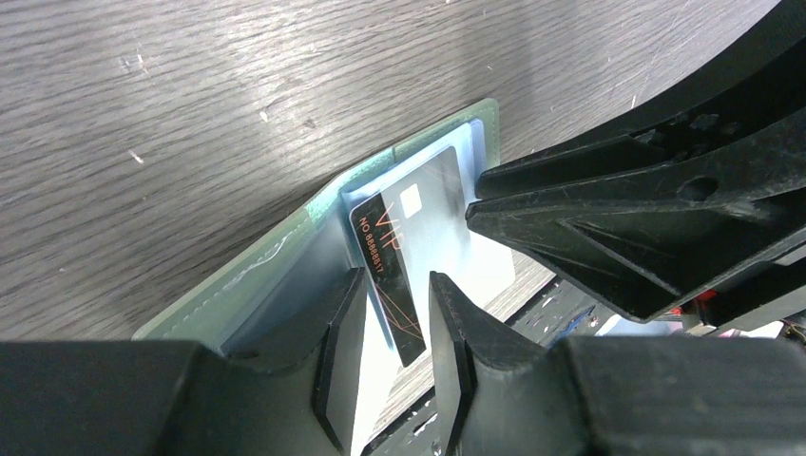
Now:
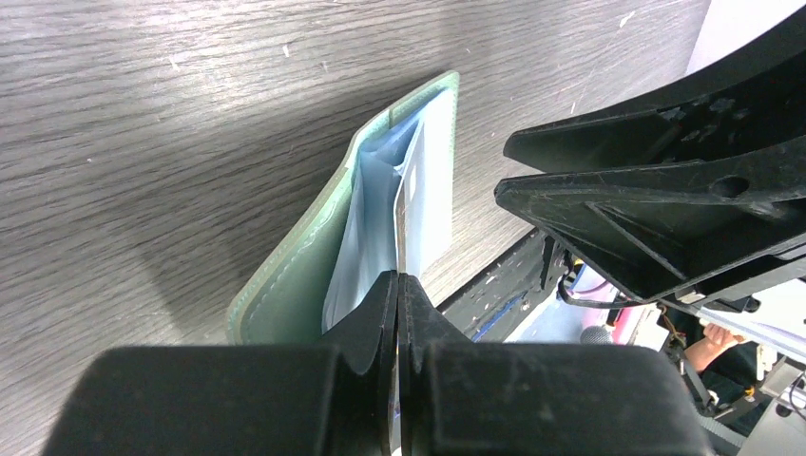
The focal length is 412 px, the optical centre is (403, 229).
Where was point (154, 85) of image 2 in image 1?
[119, 182]
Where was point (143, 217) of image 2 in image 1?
[131, 312]
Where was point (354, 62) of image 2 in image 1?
[348, 110]
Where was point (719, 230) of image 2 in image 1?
moved
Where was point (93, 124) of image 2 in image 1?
[59, 235]
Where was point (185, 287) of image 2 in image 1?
hidden
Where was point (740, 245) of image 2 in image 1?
moved
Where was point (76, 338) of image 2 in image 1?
hidden
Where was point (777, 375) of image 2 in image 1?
out of view
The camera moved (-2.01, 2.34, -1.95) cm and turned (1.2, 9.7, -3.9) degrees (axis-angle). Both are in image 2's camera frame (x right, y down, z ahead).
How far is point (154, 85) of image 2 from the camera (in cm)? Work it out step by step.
In image 1: (119, 182)
Lens distortion: small
Corrected for the turn = (119, 182) rotated by (-1.2, -9.7, 3.9) degrees = (7, 160)
Disparity in x = 7 - 154 = -147 px
Pixels from centre = 7 - 403 = -396 px
Depth = (focal length * move right - pixels from centre * move ahead) / disparity = (412 * (-2.01) - (-396) * (-1.95)) / (-147) = (-828.12 - 772.2) / (-147) = -1600.32 / (-147) = 10.9 cm
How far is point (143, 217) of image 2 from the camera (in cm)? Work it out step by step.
In image 1: (131, 312)
Lens distortion: small
Corrected for the turn = (131, 312) rotated by (-1.2, -9.7, 3.9) degrees = (9, 310)
Disparity in x = 9 - 143 = -134 px
Pixels from centre = 9 - 403 = -394 px
Depth = (focal length * move right - pixels from centre * move ahead) / disparity = (412 * (-2.01) - (-394) * (-1.95)) / (-134) = (-828.12 - 768.3) / (-134) = -1596.42 / (-134) = 11.9 cm
